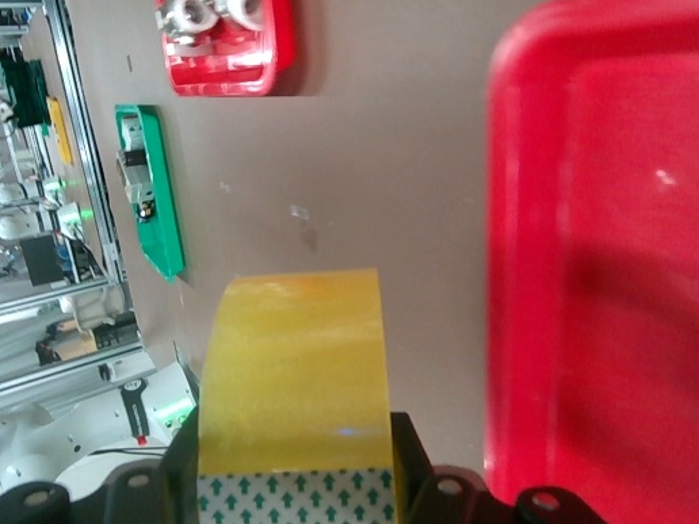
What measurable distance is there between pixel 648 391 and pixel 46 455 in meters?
1.104

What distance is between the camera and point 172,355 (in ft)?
4.483

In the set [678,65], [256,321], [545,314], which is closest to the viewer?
[256,321]

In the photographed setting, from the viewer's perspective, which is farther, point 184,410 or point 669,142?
point 184,410

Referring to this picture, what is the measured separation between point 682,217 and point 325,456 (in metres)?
0.173

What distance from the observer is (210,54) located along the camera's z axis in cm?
59.2

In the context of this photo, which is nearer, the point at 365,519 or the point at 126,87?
the point at 365,519

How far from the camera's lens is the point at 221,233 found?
743mm

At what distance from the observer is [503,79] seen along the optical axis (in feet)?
0.751

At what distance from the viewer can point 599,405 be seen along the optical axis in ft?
0.873

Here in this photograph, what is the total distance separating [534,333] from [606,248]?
0.058m

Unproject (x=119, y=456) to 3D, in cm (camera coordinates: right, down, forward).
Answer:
(-48.1, 40.8, 109.4)

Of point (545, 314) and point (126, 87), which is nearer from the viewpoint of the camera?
point (545, 314)

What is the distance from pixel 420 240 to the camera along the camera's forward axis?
361 millimetres

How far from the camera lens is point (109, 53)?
3.727 feet

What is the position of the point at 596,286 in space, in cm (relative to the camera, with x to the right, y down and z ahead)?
(11.7, 1.2, 25.0)

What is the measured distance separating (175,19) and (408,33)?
0.330 metres

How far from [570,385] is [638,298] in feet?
0.218

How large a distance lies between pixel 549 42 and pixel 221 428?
0.189 m

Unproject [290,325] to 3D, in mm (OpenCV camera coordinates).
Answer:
(-17, 18, 150)

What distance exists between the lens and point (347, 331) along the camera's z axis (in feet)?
0.482

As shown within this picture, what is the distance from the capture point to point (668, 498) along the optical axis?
9.67 inches

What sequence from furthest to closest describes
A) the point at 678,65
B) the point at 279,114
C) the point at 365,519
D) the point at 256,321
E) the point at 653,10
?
the point at 279,114 → the point at 678,65 → the point at 653,10 → the point at 256,321 → the point at 365,519
